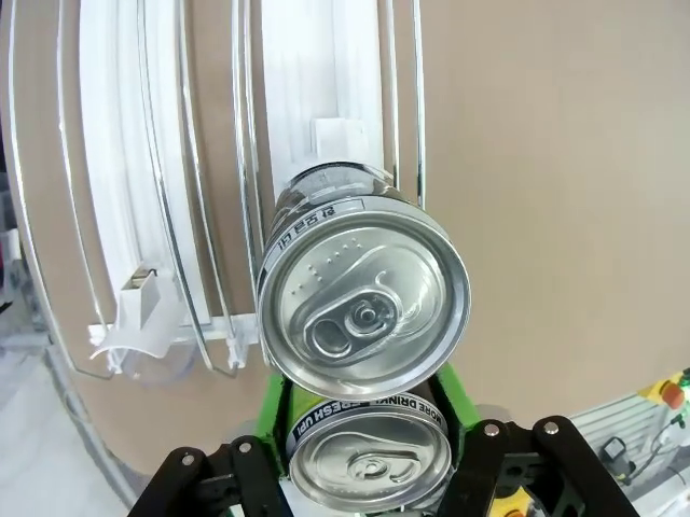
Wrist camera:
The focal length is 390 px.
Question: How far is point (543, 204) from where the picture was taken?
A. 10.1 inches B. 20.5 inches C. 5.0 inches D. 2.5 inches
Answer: A

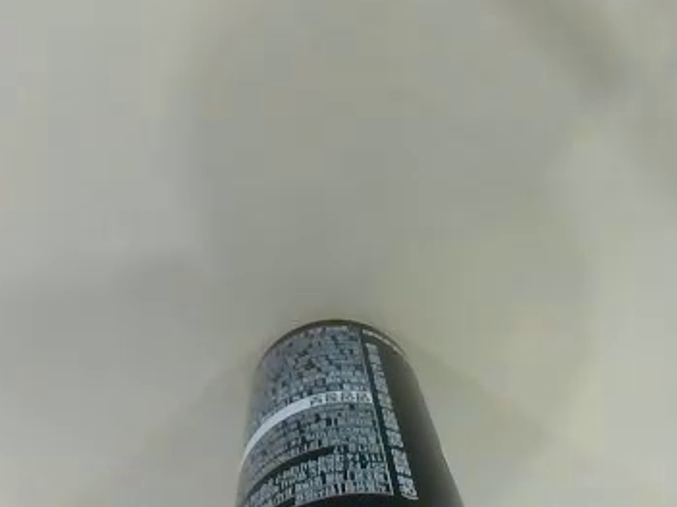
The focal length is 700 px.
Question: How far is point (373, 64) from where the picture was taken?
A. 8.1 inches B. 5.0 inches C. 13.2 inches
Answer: A

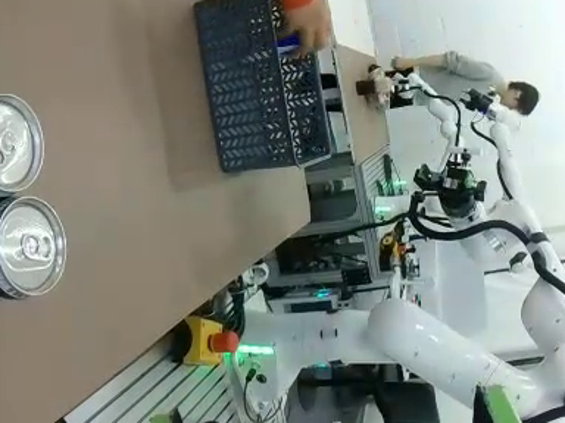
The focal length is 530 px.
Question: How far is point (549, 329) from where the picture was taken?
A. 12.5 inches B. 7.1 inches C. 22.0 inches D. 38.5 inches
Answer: D

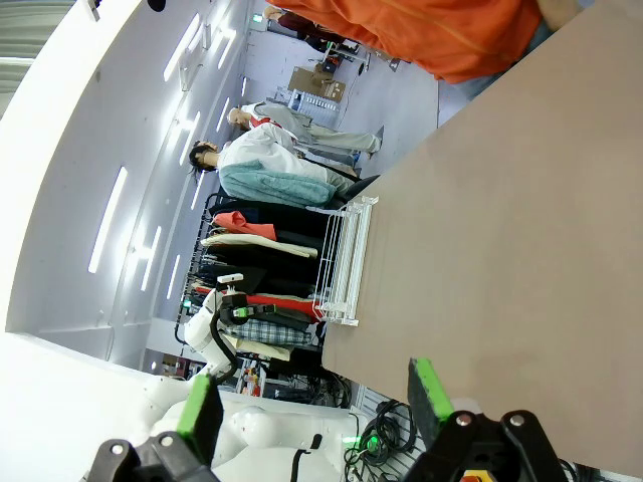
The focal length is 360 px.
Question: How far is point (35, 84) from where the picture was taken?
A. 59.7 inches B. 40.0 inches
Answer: A

